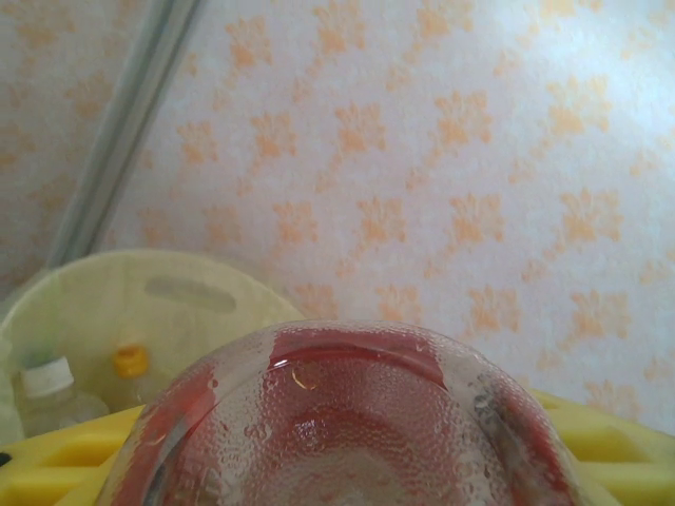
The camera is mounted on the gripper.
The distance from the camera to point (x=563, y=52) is 34 cm.
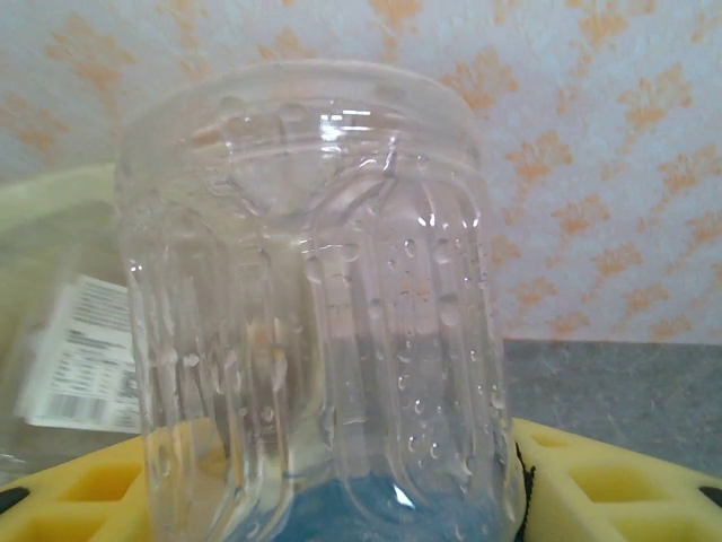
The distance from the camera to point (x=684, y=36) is 31 cm.
